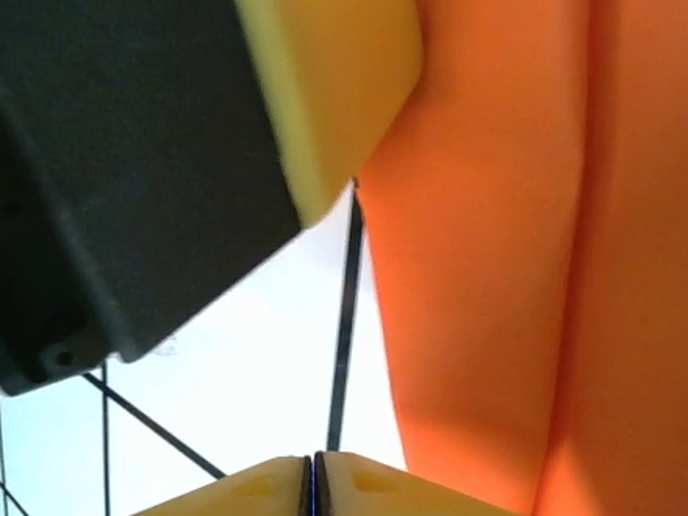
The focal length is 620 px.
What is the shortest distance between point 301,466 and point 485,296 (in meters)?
0.045

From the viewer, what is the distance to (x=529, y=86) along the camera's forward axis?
98 mm

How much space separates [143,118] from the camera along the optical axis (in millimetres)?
74

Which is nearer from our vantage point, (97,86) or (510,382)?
(97,86)

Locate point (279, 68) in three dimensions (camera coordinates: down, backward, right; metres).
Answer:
(-0.024, -0.078, -0.008)

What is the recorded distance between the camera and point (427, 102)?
0.109m

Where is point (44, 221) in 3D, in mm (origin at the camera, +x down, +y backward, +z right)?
(-5, -78, -39)

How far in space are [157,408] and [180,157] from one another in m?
0.129

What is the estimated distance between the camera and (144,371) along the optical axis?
0.188 meters

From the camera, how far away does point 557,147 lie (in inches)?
3.82

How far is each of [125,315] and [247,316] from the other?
0.221 ft

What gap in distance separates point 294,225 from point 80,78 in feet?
0.113

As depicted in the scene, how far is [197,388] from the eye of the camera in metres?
0.171

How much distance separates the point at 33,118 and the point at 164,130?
1.5 centimetres

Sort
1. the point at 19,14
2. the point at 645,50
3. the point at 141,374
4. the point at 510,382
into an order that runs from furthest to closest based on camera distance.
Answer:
the point at 141,374, the point at 510,382, the point at 645,50, the point at 19,14

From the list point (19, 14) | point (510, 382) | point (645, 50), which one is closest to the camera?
point (19, 14)

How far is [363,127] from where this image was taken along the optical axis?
3.74 inches

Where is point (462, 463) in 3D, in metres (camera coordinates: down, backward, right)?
(0.039, -0.118, 0.022)

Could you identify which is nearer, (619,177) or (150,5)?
(150,5)

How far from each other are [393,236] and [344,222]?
1.2 centimetres

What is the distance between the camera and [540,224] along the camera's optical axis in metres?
0.101

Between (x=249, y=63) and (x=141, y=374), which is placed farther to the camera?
(x=141, y=374)

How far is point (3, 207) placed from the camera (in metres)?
0.080
